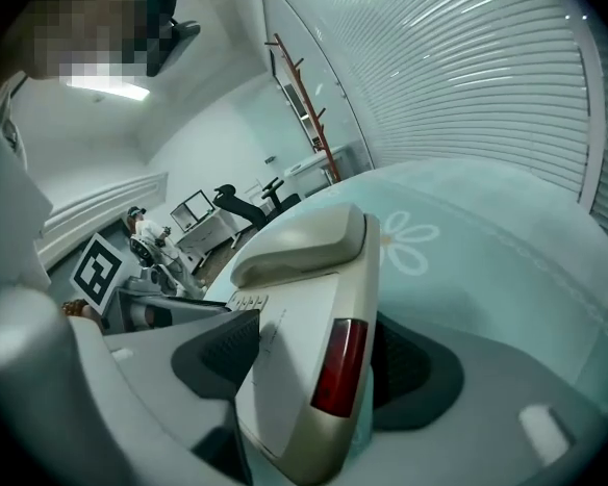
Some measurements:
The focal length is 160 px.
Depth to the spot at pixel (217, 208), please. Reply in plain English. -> Measured from the camera, the spot at pixel (217, 208) is 274.6cm away.
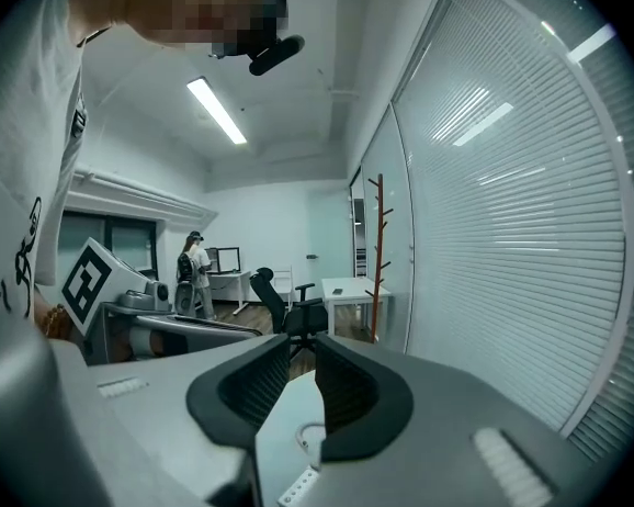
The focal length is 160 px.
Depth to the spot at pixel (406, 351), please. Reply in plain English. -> Measured from the camera, the spot at pixel (406, 351) is 107.4cm away.
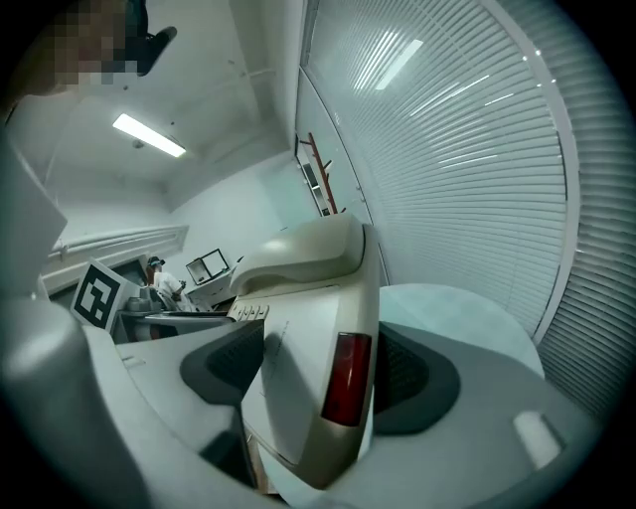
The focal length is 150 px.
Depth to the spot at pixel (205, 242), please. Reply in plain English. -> Measured from the camera, the spot at pixel (205, 242) is 273.9cm away.
